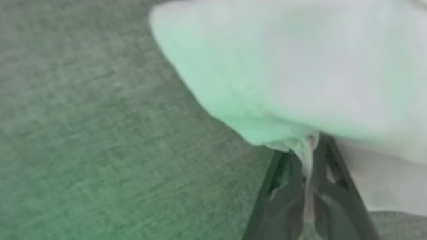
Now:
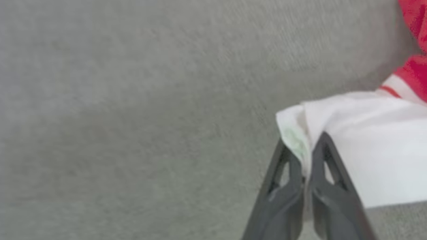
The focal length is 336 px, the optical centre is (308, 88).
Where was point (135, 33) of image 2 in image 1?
out of view
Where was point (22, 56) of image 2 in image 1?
out of view
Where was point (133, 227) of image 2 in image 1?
out of view
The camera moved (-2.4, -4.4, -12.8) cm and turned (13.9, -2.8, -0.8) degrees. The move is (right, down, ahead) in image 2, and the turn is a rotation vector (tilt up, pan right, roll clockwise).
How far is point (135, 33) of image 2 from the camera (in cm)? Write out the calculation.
Match in image 1: out of view, so can't triangulate
Depth by eye: about 19.9 cm
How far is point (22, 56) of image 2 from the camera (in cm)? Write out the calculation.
Match in image 1: out of view, so can't triangulate
Depth by eye: about 19.5 cm
